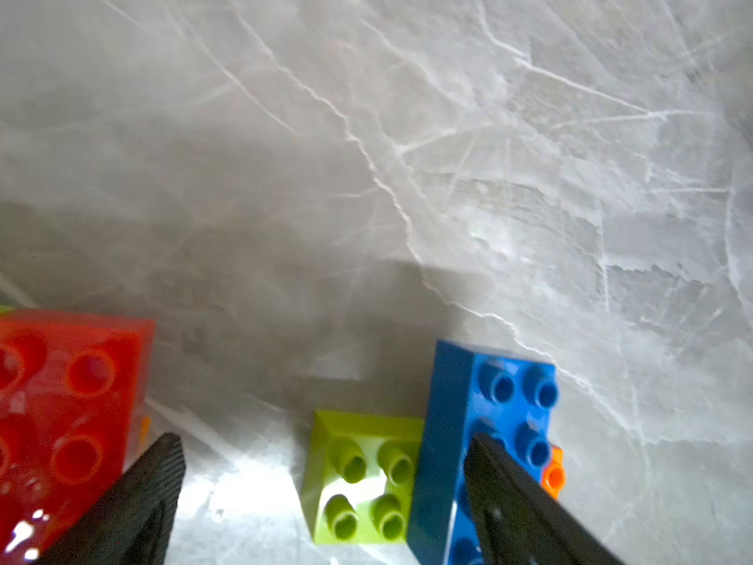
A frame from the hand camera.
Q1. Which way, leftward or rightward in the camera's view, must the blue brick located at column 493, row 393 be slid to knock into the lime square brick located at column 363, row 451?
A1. Leftward.

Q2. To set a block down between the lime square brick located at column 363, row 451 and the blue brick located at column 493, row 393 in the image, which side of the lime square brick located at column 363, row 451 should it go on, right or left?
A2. Right.

